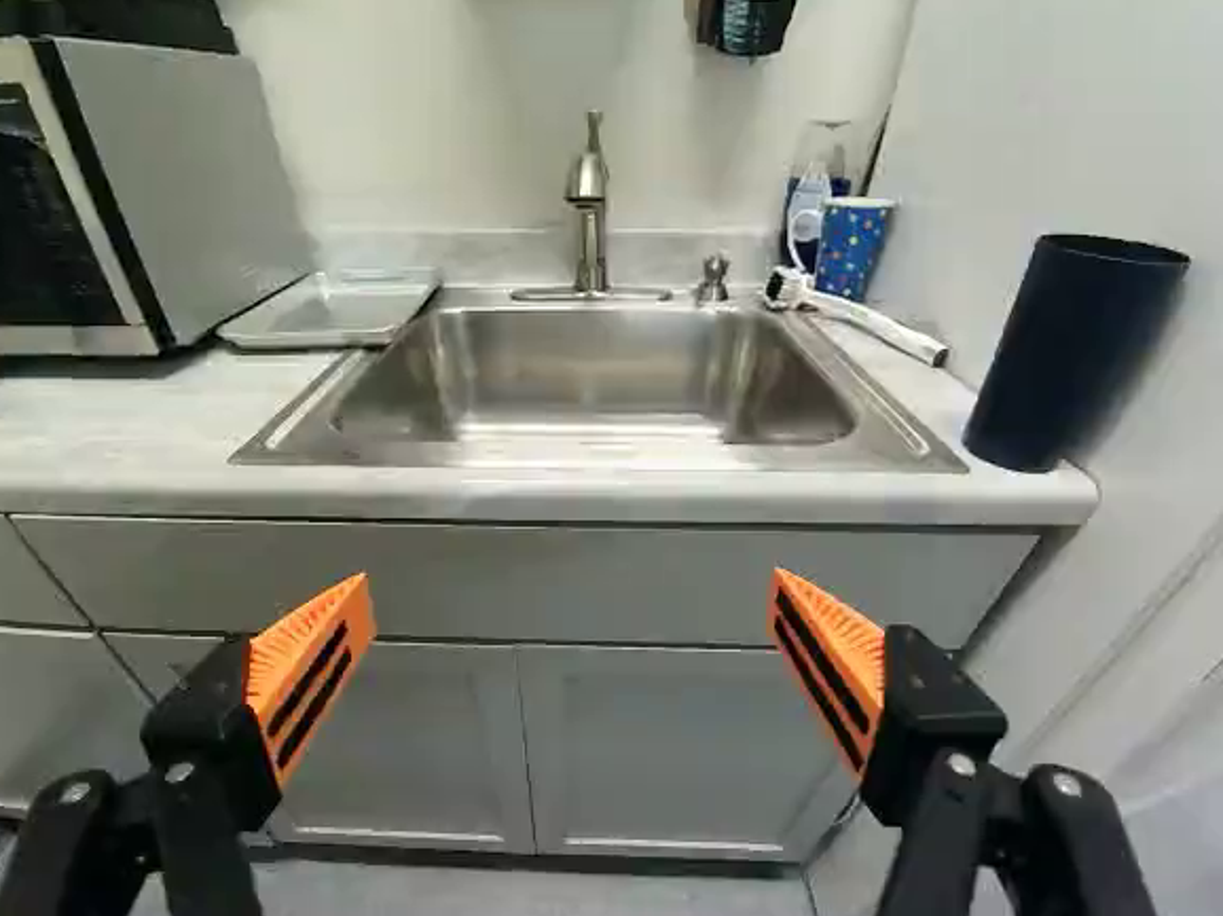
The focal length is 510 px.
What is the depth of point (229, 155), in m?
0.66
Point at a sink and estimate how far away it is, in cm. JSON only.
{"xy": [589, 386], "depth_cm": 84.0}
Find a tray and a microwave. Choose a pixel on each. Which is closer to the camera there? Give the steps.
Tray: at (331, 314), depth ≈ 75.1 cm
Microwave: at (189, 185), depth ≈ 59.1 cm
Depths: 59.1 < 75.1
Closer: microwave
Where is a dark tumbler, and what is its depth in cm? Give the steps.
Location: (1073, 356)
Edge pixels: (1029, 472), (1119, 239)
Span in pixels = √((1119 - 1029)² + (472 - 239)²) = 250 px
Physical span ≈ 18.1 cm
Distance from the camera = focal length · physical span / span in pixels = 510 · 18.1 / 250 = 36.9 cm
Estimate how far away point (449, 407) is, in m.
0.83
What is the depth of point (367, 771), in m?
0.72
